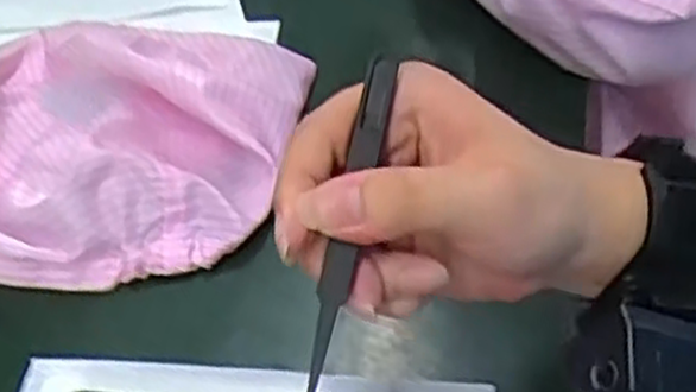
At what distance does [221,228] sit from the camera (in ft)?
1.462

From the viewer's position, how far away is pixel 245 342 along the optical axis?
1.369 ft

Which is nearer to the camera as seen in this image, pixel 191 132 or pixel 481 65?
pixel 191 132

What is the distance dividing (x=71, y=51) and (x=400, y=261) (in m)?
0.296

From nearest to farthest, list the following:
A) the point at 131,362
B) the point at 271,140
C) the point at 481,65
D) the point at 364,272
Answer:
the point at 364,272 → the point at 131,362 → the point at 271,140 → the point at 481,65

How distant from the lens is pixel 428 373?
1.338 feet

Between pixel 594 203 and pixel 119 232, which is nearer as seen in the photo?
pixel 594 203

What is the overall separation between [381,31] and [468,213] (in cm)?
34.0

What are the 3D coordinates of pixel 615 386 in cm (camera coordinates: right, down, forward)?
(8.9, 6.3, 31.5)

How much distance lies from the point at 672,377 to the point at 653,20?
19.8 cm

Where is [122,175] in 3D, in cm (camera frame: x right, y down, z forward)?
(-10.8, -1.0, 44.3)

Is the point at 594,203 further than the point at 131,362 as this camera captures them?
No

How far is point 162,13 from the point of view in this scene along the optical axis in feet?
1.895

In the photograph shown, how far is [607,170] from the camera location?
0.337m

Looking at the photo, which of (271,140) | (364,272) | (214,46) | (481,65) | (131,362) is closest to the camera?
(364,272)

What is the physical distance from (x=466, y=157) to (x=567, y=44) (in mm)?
225

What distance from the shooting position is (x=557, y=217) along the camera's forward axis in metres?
0.295

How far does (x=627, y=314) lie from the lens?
1.038 feet

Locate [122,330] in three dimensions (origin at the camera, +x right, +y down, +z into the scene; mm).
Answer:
(-105, 63, 430)

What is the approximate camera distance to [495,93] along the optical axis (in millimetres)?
623

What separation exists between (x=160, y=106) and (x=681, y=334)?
282mm

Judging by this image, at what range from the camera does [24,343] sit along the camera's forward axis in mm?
426
